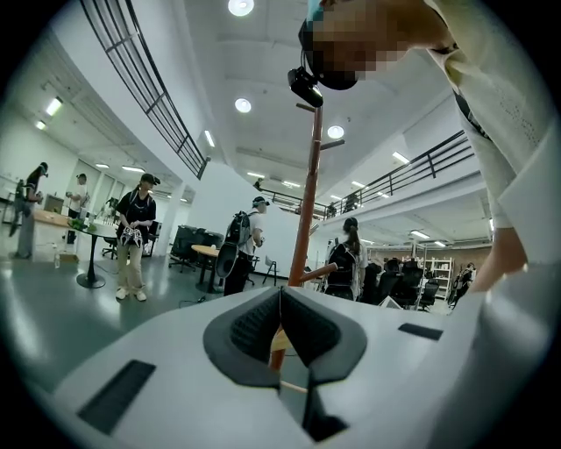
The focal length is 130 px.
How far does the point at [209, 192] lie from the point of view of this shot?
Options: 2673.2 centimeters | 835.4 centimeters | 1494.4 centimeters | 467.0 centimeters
467.0 centimeters
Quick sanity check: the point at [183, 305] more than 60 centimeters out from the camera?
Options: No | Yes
Yes
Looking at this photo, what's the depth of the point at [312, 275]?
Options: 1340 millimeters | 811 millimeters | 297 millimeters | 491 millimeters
297 millimeters
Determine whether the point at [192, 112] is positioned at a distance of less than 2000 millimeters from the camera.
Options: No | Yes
No
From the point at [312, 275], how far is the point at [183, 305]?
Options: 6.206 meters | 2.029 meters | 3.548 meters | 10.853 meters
2.029 meters
